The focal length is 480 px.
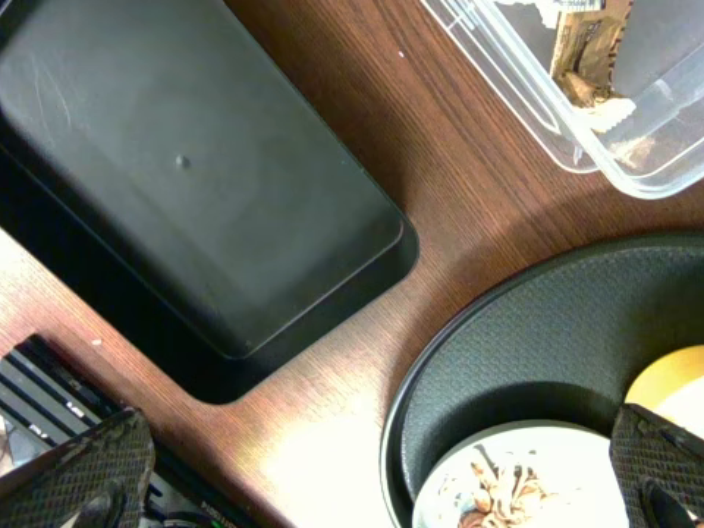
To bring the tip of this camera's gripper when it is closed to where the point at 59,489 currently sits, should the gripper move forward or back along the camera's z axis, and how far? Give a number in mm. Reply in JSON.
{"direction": "back", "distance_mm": 23}

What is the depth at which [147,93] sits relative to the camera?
0.961 feet

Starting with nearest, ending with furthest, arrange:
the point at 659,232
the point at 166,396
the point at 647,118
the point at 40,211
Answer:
the point at 647,118 < the point at 659,232 < the point at 40,211 < the point at 166,396

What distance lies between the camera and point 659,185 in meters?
0.180

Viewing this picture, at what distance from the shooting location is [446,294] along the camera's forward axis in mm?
318

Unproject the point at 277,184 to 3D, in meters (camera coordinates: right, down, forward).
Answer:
(-0.046, -0.050, 0.304)

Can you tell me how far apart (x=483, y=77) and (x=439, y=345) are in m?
0.175

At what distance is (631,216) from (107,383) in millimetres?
393

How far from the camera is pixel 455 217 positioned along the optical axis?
29.9 cm

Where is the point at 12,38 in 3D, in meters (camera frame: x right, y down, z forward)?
(-0.198, -0.132, 0.291)

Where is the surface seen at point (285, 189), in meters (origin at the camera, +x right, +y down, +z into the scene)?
(-0.042, -0.047, 0.305)

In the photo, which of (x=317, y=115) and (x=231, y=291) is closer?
(x=317, y=115)

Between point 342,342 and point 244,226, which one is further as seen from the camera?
point 342,342

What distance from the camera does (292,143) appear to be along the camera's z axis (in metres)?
0.294

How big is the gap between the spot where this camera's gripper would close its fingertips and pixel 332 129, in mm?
220

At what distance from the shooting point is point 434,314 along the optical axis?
324mm

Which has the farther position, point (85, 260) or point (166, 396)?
point (166, 396)

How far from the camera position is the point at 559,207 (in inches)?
11.37

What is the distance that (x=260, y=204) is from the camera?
310 mm

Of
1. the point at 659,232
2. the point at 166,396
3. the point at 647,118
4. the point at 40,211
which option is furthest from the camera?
the point at 166,396

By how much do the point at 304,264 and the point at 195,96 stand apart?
12.2 cm

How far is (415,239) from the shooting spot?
29.5cm

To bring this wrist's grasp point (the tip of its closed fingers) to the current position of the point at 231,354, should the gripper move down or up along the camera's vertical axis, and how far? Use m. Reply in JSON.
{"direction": "down", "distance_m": 0.032}

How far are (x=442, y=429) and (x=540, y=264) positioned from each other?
0.480 ft

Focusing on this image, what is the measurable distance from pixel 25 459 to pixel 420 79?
40.3 cm

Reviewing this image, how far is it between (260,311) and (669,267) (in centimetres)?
27.4

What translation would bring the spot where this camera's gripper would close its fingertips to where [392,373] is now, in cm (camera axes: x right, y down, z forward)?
(2.4, 4.6, 25.1)
